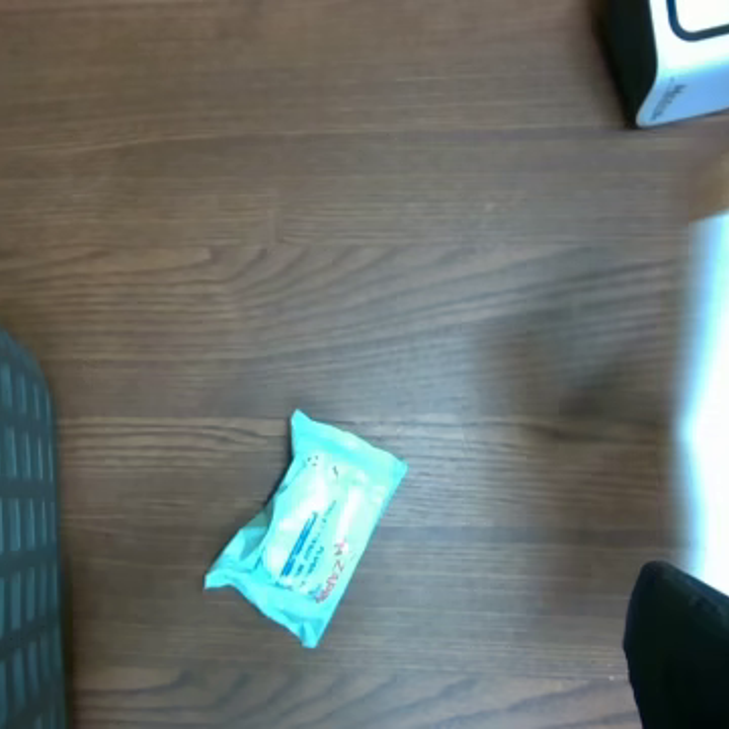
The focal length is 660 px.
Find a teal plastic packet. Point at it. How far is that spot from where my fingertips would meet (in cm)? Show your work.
Where the fingertips would meet: at (263, 599), depth ≈ 9.5 cm
Teal plastic packet: at (288, 559), depth ≈ 39.8 cm
Ahead = object depth − fingertip depth = 39.8 − 9.5 = 30.3 cm
Right of the fingertips ≈ 1.2 cm
Down from the fingertips ≈ 8.3 cm
Total distance = √(ahead² + right² + down²) = √(30.3² + 1.2² + 8.3²) = 31.4 cm
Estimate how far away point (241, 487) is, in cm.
44.0
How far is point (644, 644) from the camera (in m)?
0.087
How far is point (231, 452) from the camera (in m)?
0.445
